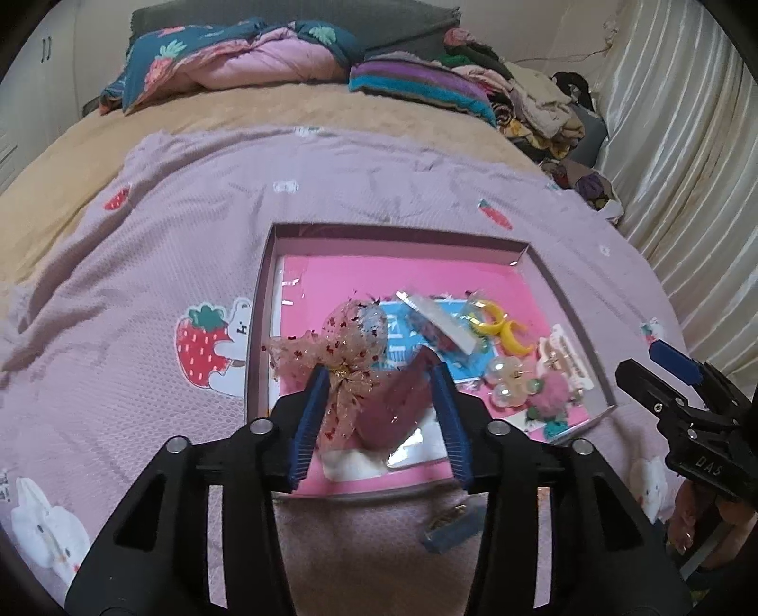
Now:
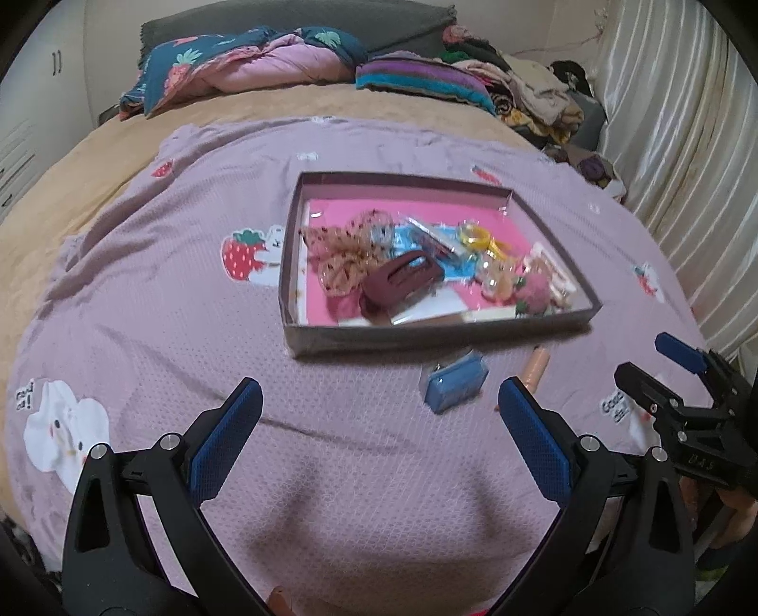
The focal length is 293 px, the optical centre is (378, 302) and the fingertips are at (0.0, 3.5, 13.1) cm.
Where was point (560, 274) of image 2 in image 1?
[578, 368]
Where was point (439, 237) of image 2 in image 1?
[444, 327]
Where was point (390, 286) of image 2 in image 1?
[385, 418]
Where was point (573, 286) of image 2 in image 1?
[591, 382]
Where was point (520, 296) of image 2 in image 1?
[534, 404]
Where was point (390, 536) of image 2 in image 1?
out of view
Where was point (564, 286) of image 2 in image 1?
[582, 382]
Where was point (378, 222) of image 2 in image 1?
[366, 319]
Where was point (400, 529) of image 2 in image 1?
out of view
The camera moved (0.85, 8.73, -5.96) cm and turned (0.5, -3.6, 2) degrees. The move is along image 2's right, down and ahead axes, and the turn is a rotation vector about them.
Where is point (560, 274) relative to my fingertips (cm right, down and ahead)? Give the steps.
In image 1: (578, 368)
Lens distortion: too large to triangulate
Depth by eye ≈ 27.3 cm
Right of the camera ≈ 19.7 cm
Down from the camera ≈ -3.0 cm
From the fingertips = (right, down, depth) − fingertips = (19.7, -3.0, 27.3) − (0.0, 3.5, 13.1) = (19.7, -6.5, 14.2) cm
Would the fingertips close on that exact spot? no
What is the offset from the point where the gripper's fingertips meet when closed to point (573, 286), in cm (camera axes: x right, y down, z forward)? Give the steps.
In image 1: (591, 382)
Lens distortion: too large to triangulate
Depth by eye ≈ 26.4 cm
Right of the camera ≈ 21.0 cm
Down from the camera ≈ -1.7 cm
From the fingertips = (right, down, depth) − fingertips = (21.0, -1.7, 26.4) − (0.0, 3.5, 13.1) = (21.0, -5.2, 13.3) cm
Would the fingertips close on that exact spot? no
